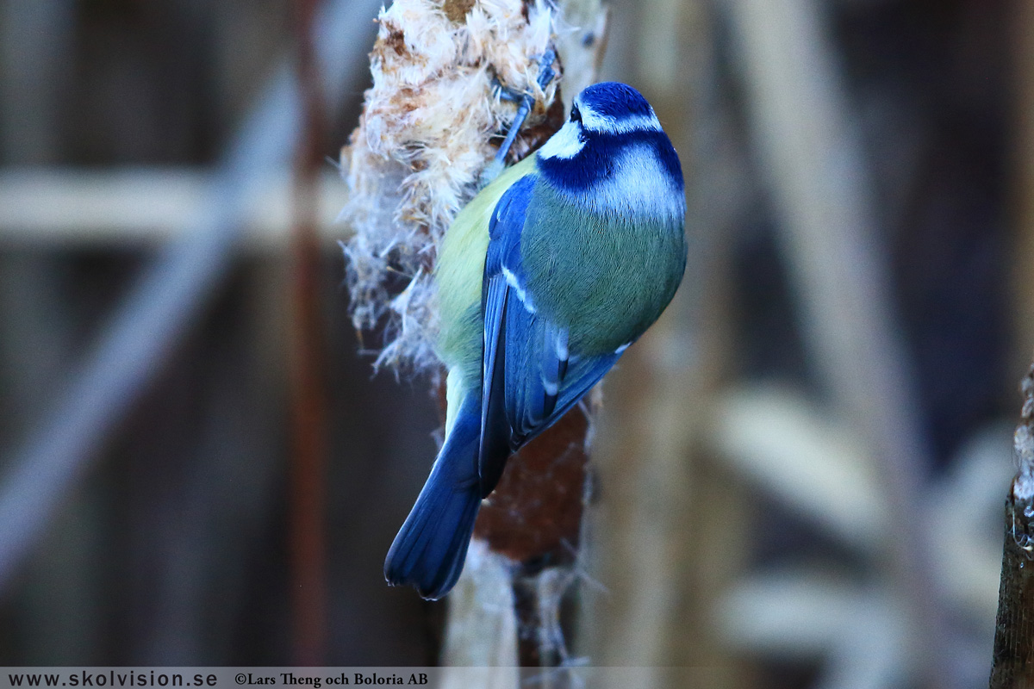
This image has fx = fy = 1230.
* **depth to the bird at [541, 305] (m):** 0.252
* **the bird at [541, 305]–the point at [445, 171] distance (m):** 0.035
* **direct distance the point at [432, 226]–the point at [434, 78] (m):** 0.034
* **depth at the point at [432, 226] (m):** 0.263
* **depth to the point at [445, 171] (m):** 0.257
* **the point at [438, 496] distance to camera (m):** 0.241
